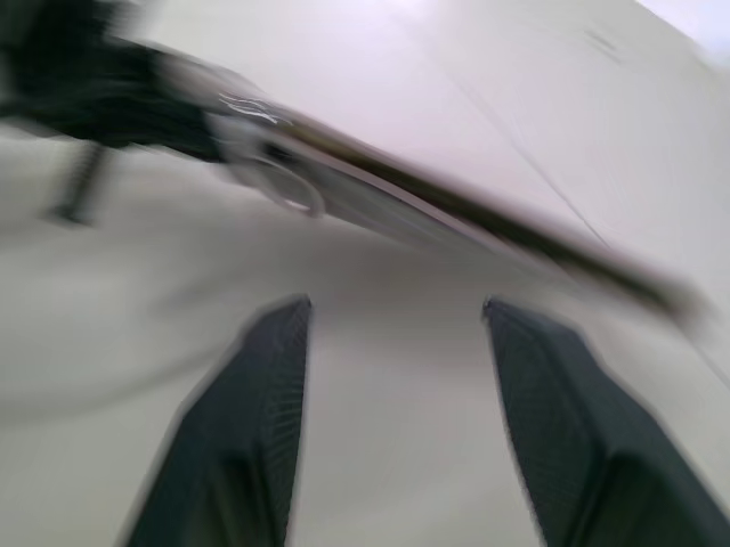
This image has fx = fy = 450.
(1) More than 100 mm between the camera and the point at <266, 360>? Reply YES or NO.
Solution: NO
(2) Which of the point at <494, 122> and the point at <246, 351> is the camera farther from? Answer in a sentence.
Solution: The point at <494, 122> lies farther out.
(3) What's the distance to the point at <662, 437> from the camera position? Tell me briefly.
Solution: 62 mm from the camera.
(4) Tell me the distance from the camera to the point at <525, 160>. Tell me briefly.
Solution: 351 mm or so.
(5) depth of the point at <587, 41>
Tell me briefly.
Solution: Around 530 mm.
